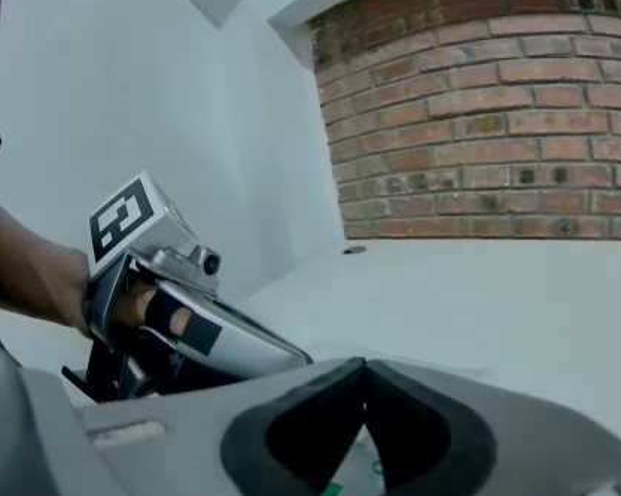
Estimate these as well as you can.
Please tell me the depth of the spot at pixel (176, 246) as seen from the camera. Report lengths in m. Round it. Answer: 0.17 m
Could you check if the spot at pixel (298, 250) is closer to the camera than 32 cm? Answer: no
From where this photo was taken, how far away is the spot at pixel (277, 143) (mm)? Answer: 542 mm
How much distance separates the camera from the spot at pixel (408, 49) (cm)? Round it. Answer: 41 cm
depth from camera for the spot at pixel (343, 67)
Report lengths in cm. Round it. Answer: 53 cm
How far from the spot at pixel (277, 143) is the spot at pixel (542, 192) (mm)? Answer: 640 mm
